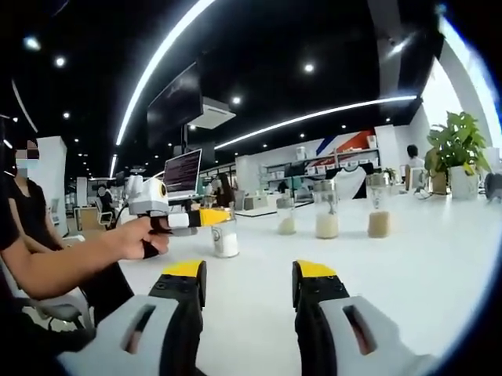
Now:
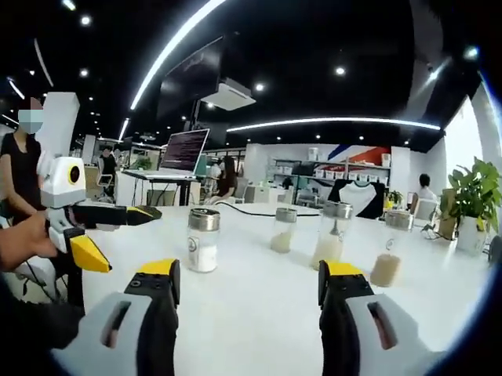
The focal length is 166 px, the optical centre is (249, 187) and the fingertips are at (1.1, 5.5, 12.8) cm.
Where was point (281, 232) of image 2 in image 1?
[285, 218]
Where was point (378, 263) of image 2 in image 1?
[371, 220]
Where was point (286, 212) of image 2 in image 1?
[285, 200]
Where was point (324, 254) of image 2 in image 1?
[323, 228]
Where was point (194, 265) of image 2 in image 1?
[220, 252]
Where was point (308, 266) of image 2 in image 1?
[313, 238]
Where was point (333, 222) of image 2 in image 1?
[328, 205]
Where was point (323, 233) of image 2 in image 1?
[319, 213]
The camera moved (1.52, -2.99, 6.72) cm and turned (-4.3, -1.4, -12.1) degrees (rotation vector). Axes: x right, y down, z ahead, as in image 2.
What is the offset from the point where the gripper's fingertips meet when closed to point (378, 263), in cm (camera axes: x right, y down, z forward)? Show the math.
In image 1: (371, 220)
Lens distortion: too large to triangulate
Depth by eye ~ 18.7 cm
Right of the camera ~ 21.1 cm
Down from the camera ~ 12.4 cm
Offset = (right, down, depth) - fingertips = (21.1, 12.4, 18.7) - (1.1, 5.5, 12.8) = (20.0, 6.9, 5.9) cm
Between the fingers? no
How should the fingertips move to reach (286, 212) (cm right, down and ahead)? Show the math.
In image 1: (285, 200)
Lens distortion: small
Without the rotation = (285, 200) rotated by (4.3, 1.4, 12.1) degrees = (287, 195)
Disparity in y = 195 - 212 = -17 px
Pixels from centre = 195 - 187 = 8 px
Depth = (focal length * move down - pixels from centre * move ahead) / disparity = (166 * (-2.99) - 8 * 6.72) / (-17) = (-496.34 - 53.76) / (-17) = -550.1 / (-17) = 32.4 cm
Right of the camera ~ 7.5 cm
Down from the camera ~ 5.0 cm
Offset = (right, down, depth) - fingertips = (7.5, 5.0, 32.4) - (1.1, 5.5, 12.8) = (6.4, -0.5, 19.6) cm
Between the fingers? no
